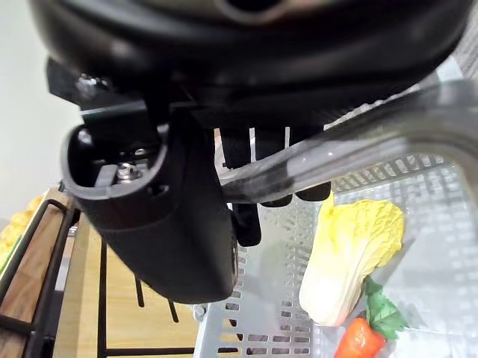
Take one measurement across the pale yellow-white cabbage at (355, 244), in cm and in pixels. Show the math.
Actual size ≈ 15.5 cm
Endpoints: (336, 325), (367, 199)
Size in pixels = √((367 - 336)² + (325 - 199)²) = 130 px
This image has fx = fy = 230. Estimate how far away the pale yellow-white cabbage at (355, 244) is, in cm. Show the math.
Distance = focal length × actual size / size in pixels = 230 × 15.5 / 130 = 27.4 cm
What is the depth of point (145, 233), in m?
0.058
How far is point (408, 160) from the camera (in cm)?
27.8
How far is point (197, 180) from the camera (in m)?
0.065
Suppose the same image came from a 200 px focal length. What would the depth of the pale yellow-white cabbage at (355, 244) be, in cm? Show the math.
Distance = focal length × actual size / size in pixels = 200 × 15.5 / 130 = 23.8 cm
